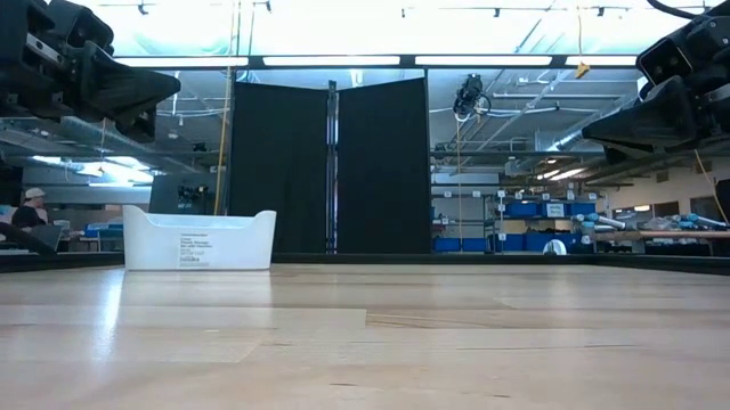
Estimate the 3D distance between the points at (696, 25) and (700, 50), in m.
0.023
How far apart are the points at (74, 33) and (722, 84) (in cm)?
61.7
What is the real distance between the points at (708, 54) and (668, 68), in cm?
3.2
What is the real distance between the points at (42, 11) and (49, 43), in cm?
5.8
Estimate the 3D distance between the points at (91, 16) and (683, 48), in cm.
57.7
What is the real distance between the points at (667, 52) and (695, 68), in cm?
2.9
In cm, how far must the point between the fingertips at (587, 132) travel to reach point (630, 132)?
3.4
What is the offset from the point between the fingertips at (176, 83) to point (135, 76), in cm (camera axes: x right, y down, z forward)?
-3.2, -0.2, -1.5
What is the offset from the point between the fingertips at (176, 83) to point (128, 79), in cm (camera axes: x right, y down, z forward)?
-3.8, 0.1, -1.6
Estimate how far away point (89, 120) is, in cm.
38.9
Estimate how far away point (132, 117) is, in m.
0.394
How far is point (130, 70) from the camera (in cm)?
36.0
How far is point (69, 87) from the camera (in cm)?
34.4
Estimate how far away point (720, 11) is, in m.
0.367
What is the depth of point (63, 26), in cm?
35.9
